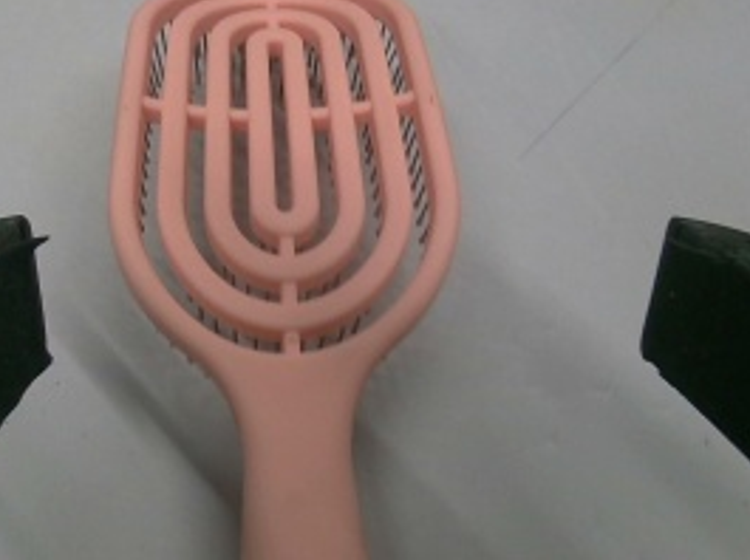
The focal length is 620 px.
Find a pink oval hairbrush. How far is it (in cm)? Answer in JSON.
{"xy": [284, 205], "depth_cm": 13.4}
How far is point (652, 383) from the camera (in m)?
0.147
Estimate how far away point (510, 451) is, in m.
0.137
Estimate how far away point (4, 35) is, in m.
0.196
